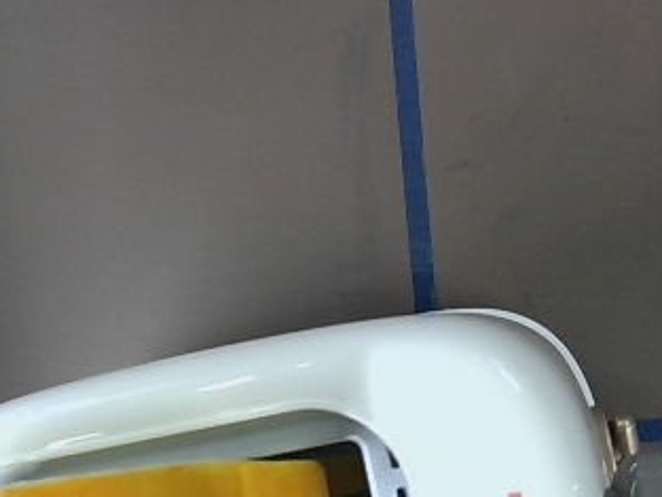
Q1. Estimate the distance that separates the spot at pixel (314, 269) and the spot at pixel (584, 419). Measure in cm. No need to be exact. Reply in plain English.
A1. Taking depth into account, the spot at pixel (314, 269) and the spot at pixel (584, 419) are 19 centimetres apart.

Q2. How far does the camera sit from the spot at pixel (584, 419)? Measure in cm. No need to be exact. Reply in plain English.
A2. The depth of the spot at pixel (584, 419) is 28 centimetres.

Q3. Work out how far the spot at pixel (5, 269) is from the camera's viewpoint. Measure in cm. No need to be exact. Reply in plain English.
A3. The spot at pixel (5, 269) sits 47 centimetres from the camera.

Q4. For this image, determine the depth of the spot at pixel (364, 170). Measure in cm. No need to be exact. Reply in plain English.
A4. The estimated depth of the spot at pixel (364, 170) from the camera is 43 centimetres.

Q5. Distance between the spot at pixel (5, 269) and the spot at pixel (364, 170) please
Measure in cm. No need to be exact. Reply in plain English.
A5. The real-world distance between the spot at pixel (5, 269) and the spot at pixel (364, 170) is approximately 18 centimetres.

Q6. Check whether the distance from the camera to the spot at pixel (314, 269) exceeds 21 centimetres. Yes or no?
A6. yes

